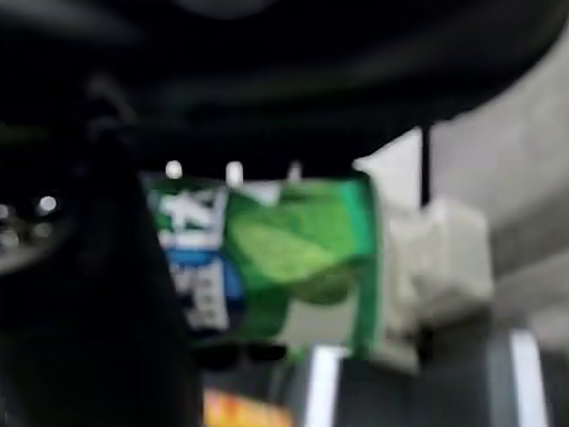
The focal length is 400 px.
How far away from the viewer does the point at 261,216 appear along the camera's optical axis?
0.096 m

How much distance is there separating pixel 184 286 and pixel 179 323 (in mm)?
12

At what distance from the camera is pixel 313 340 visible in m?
0.095

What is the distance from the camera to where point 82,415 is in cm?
7.0

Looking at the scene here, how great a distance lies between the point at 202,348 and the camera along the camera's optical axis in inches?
3.85

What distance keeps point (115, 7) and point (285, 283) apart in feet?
0.208

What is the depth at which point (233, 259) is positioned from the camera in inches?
3.62

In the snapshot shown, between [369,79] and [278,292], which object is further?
[278,292]

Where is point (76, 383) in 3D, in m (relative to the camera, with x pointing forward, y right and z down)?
(0.065, -0.036, 0.029)

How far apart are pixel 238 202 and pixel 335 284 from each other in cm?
3.0

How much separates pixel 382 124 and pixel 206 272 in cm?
5.0

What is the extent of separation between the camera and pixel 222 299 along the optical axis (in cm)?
9.0

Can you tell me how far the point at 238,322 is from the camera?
0.091 meters

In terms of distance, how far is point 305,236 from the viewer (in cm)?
9.4

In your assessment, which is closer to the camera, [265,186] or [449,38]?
[449,38]

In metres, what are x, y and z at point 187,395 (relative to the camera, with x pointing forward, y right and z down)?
(0.085, -0.021, 0.040)

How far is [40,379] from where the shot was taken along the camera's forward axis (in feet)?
0.203

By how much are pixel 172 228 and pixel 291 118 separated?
0.047m

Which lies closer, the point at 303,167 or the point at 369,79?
the point at 369,79

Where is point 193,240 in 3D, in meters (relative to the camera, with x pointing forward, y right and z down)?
(0.092, -0.021, 0.006)

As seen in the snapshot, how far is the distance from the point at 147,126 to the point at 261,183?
0.038 metres
